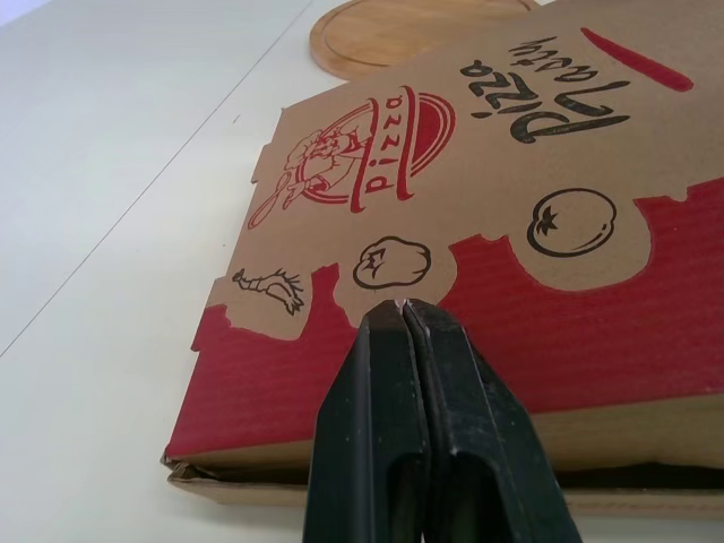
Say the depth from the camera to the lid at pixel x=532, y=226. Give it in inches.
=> 4.5 inches.
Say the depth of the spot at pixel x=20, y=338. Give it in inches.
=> 8.1 inches.
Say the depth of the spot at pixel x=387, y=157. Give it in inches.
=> 6.4 inches.
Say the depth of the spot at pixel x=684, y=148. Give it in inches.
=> 4.3 inches.
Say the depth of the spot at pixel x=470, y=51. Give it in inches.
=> 7.3 inches.
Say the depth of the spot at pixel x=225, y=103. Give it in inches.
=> 13.5 inches.
